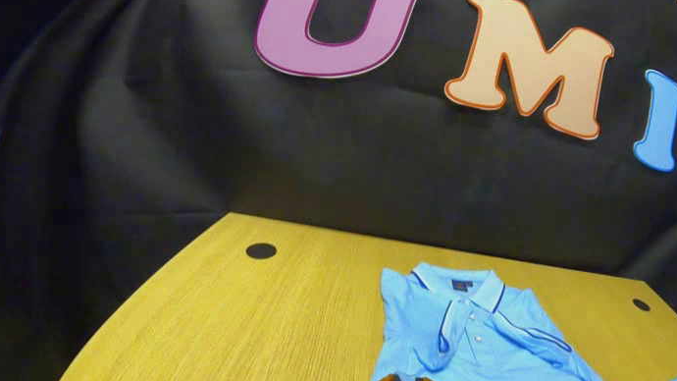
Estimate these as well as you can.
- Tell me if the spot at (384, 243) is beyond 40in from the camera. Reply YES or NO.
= NO.
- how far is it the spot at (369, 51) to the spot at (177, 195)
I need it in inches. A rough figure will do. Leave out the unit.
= 19
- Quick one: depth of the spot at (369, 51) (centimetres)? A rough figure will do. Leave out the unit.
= 50
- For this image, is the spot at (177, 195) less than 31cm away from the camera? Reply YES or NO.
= NO.
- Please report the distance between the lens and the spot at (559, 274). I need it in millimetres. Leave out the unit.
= 501
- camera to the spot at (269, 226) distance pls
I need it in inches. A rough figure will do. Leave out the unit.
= 24
